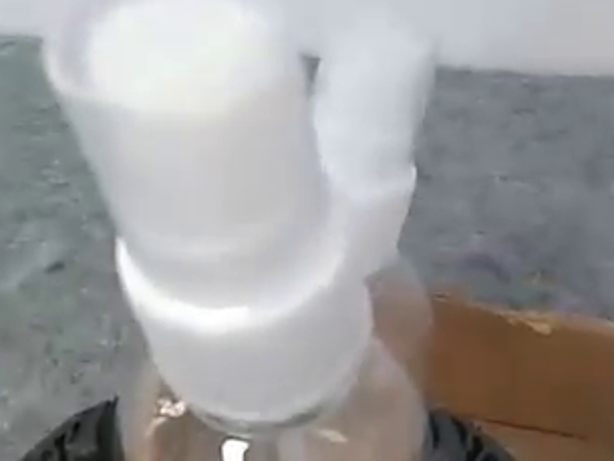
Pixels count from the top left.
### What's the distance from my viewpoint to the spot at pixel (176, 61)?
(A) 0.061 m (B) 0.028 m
A

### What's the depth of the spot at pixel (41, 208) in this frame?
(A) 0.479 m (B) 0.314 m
B

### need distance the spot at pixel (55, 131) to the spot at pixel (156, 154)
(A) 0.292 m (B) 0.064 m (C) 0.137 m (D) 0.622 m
A

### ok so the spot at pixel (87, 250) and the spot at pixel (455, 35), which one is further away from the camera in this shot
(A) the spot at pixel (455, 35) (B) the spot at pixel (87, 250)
A

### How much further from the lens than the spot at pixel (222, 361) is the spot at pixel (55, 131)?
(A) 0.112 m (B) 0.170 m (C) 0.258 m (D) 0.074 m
C

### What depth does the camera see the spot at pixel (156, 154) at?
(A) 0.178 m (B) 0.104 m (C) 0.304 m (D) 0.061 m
D

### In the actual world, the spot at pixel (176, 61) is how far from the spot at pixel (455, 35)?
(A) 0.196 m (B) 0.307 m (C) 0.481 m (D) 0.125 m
B

